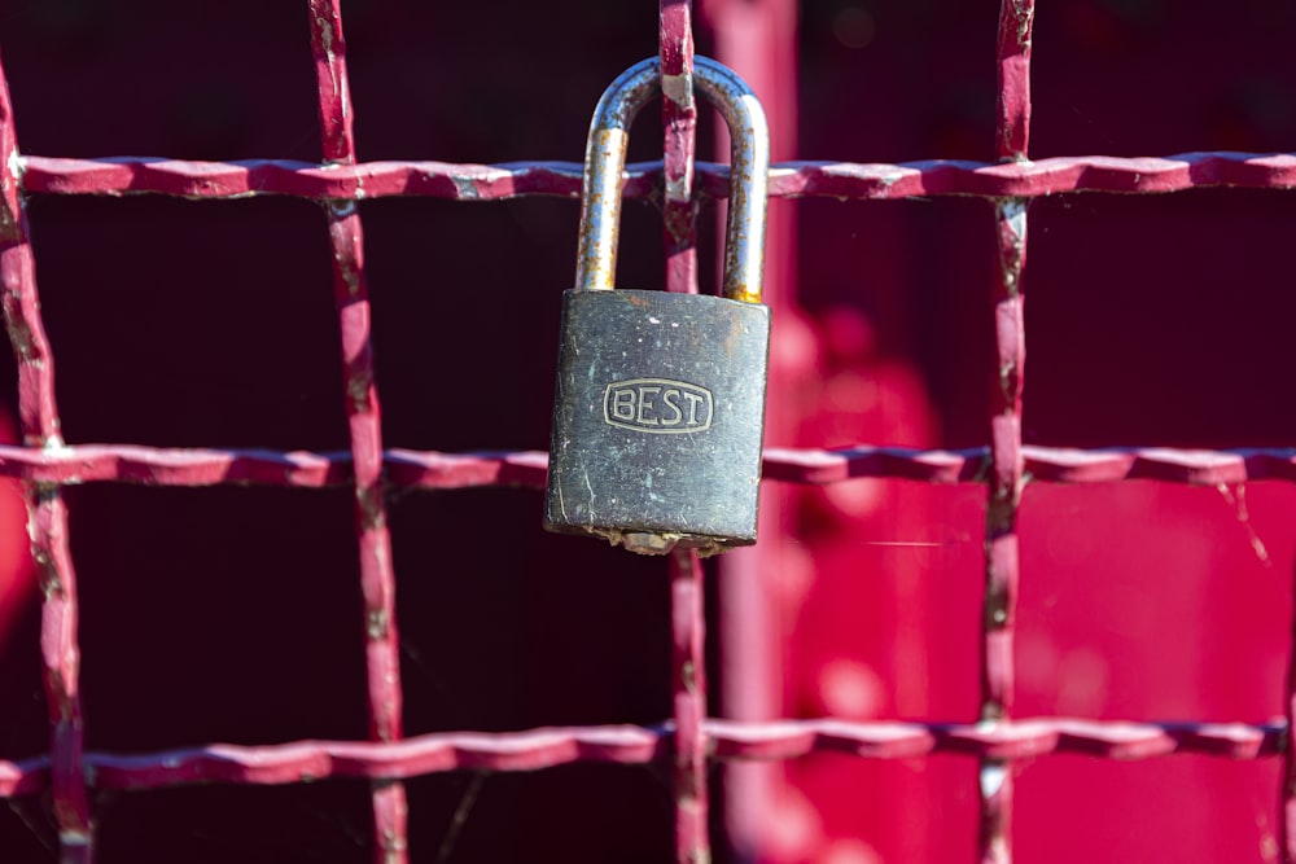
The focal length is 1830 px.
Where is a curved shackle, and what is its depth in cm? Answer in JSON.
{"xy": [614, 166], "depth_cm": 34.1}
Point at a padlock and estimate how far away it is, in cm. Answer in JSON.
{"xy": [665, 356], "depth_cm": 33.3}
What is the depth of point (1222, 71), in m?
0.425
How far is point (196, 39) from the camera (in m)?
0.434
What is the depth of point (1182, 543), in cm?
44.1
